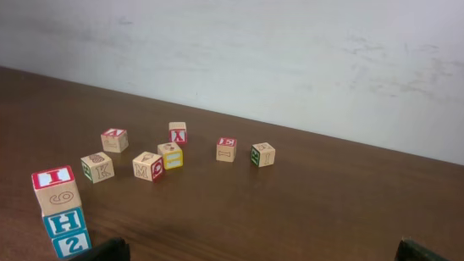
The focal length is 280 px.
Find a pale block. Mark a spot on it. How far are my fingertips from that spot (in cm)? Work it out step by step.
Where the fingertips would meet: pixel (260, 252), depth ≈ 9.5 cm
Pale block: pixel (96, 163), depth ≈ 38.1 cm
Ahead = object depth − fingertip depth = 38.1 − 9.5 = 28.6 cm
Right of the fingertips ≈ -22.9 cm
Down from the fingertips ≈ -1.8 cm
Total distance = √(ahead² + right² + down²) = √(28.6² + (-22.9)² + (-1.8)²) = 36.7 cm
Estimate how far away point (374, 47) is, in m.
0.52
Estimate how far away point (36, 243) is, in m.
0.29
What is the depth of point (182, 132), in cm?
51.0
